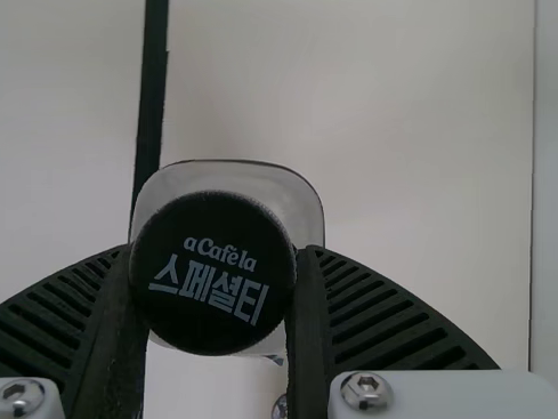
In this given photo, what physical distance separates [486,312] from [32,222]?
35.7 centimetres

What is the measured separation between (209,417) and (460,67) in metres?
0.340

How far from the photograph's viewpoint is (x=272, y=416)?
32.6 cm

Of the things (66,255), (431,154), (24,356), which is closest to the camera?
(24,356)

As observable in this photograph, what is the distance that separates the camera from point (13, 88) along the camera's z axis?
1.064ft

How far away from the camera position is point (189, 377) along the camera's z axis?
1.061 feet

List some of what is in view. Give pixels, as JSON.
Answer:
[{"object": "bottle", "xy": [302, 199]}]

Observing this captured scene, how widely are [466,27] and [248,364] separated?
0.324 meters

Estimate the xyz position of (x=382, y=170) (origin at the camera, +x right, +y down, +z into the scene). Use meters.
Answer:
(0.082, -0.030, 0.362)

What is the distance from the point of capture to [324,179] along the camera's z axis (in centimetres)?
35.4

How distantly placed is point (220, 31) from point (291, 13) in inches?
2.31

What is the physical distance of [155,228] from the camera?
0.096 meters

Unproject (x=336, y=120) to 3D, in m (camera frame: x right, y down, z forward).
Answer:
(0.044, -0.070, 0.360)

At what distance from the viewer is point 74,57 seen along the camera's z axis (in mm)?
333

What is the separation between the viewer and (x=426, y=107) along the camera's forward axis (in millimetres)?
372

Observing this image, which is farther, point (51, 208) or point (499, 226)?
point (499, 226)

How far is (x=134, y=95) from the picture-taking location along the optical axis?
33.7 centimetres

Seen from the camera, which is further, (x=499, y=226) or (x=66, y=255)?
(x=499, y=226)
